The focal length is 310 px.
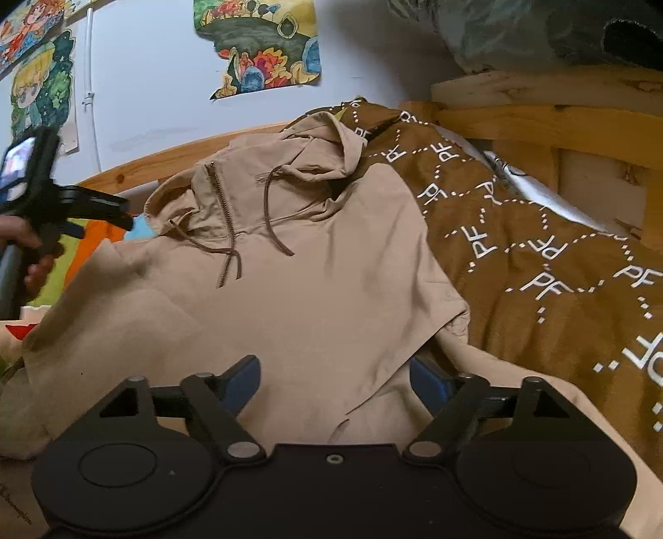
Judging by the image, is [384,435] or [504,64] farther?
[504,64]

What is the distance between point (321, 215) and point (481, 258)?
0.194 meters

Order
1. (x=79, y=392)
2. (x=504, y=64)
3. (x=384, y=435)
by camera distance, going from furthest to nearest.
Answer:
1. (x=504, y=64)
2. (x=79, y=392)
3. (x=384, y=435)

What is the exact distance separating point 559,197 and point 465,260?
161mm

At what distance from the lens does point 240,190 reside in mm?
348

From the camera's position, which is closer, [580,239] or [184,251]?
[580,239]

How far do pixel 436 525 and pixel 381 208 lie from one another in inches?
11.40

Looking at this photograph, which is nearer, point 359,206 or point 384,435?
point 384,435

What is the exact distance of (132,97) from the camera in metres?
0.474

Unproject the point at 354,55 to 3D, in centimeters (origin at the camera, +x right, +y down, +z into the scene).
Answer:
(4.1, -50.0, 53.3)

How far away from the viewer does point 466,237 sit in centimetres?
26.1

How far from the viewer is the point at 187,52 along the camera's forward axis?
461mm

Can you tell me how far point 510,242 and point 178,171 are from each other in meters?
0.566

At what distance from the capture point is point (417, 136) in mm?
370

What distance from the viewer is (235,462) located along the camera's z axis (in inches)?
2.04

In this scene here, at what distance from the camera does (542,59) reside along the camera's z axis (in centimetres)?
23.2

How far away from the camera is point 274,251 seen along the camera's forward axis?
34.5 centimetres

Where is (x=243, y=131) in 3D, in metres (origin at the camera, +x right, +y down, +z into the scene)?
(-0.175, -0.295, 0.518)

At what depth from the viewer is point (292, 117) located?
577 millimetres

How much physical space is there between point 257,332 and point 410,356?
0.406 feet

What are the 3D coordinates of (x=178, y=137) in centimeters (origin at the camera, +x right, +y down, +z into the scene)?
(-33.4, -31.9, 54.3)

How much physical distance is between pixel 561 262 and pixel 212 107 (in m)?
0.655

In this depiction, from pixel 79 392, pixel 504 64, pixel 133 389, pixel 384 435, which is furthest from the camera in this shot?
pixel 504 64
